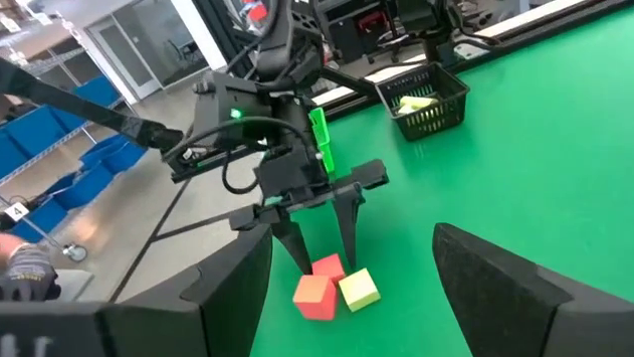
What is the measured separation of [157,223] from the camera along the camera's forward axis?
8.192ft

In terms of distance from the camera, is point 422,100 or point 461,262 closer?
point 461,262

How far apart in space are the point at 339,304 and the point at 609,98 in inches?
15.83

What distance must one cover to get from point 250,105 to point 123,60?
5.668 meters

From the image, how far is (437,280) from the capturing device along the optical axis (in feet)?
0.954

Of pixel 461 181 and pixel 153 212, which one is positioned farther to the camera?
pixel 153 212

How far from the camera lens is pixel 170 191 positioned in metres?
2.896

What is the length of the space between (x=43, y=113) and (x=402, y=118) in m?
3.412

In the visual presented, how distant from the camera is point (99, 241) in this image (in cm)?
267.9

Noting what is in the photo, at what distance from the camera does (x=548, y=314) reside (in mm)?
58

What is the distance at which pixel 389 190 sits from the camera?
416mm

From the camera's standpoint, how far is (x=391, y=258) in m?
0.331

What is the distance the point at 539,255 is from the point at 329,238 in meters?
0.212

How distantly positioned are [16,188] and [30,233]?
0.517 metres

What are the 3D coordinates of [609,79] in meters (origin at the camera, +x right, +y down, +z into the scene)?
(0.374, -0.126, 0.408)

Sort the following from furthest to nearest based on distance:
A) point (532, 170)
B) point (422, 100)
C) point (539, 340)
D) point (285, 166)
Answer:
point (422, 100) > point (532, 170) > point (285, 166) > point (539, 340)

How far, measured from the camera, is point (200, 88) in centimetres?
32.5

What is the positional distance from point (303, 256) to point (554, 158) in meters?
0.291

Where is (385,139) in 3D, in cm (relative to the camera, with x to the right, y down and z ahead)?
(10.9, -6.2, 51.7)

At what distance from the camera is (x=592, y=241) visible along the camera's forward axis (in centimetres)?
26.0

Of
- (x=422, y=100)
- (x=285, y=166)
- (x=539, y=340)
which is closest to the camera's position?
(x=539, y=340)

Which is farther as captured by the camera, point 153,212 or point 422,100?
point 153,212

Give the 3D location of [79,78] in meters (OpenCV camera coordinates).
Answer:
(-2.615, -1.096, 3.578)
